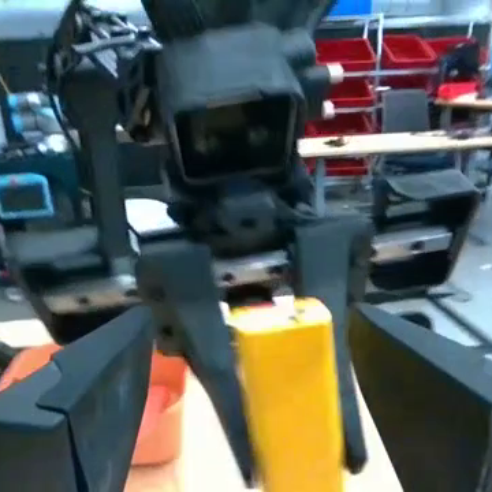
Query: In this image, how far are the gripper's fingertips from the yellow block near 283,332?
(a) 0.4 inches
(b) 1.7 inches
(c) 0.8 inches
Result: a
